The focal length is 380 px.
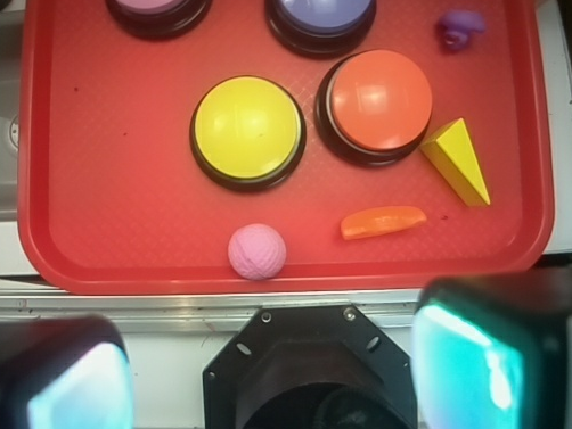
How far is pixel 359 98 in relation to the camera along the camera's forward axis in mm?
258

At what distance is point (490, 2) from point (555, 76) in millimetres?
84

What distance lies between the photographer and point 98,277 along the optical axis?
27.5 centimetres

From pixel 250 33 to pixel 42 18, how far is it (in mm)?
167

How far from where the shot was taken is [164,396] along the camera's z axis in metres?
0.283

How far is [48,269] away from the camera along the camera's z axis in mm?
269

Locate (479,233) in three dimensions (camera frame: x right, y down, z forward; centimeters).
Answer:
(15.3, 1.5, 29.8)

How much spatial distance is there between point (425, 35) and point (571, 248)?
0.216 metres

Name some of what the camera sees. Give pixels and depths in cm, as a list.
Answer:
- red tray [111,234]: 28.2 cm
- yellow wedge [458,158]: 26.6 cm
- orange button [380,104]: 25.8 cm

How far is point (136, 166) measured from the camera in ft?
0.931

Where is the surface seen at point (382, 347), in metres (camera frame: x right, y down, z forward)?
(0.068, 0.094, 0.265)

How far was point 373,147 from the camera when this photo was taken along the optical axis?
260 mm

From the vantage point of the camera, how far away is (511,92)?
0.302 metres

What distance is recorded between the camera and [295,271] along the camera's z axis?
0.927ft

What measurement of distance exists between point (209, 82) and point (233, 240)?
12.7 cm
